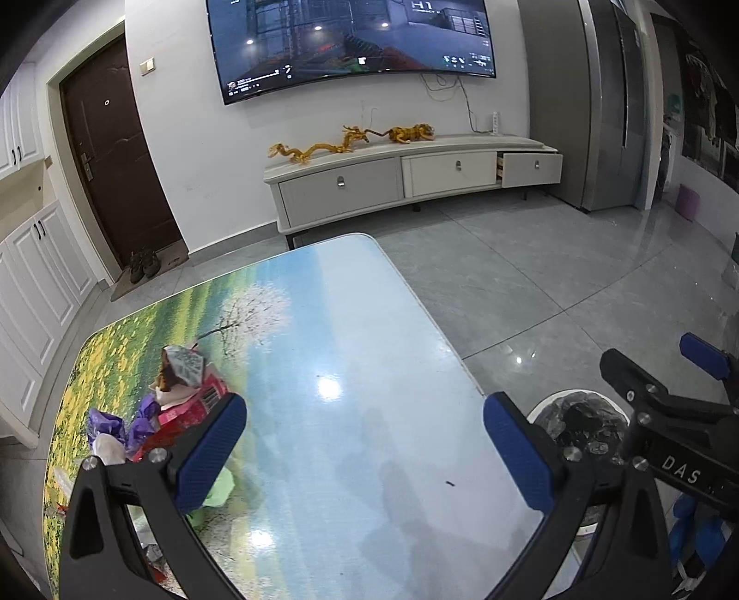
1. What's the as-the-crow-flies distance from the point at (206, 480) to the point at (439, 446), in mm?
About 157 millimeters, straight-line.
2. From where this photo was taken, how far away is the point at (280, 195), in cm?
115.4 centimeters or so.
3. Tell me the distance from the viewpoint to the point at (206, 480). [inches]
The camera is 2.7 inches from the point at (206, 480).
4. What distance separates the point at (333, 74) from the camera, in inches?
About 40.0 inches from the camera.
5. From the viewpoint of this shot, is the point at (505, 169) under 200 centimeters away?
Yes.
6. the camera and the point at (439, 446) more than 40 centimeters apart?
No.
